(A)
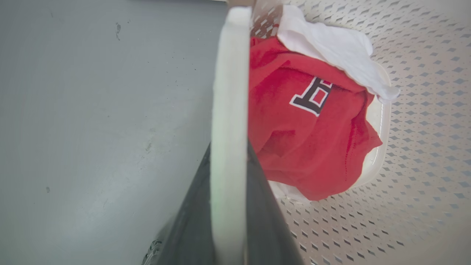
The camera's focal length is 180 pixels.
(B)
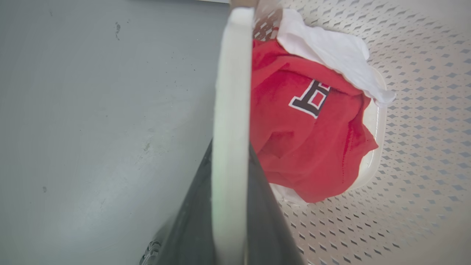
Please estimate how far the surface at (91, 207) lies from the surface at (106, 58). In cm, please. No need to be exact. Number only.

35

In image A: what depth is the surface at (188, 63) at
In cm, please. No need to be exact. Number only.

46

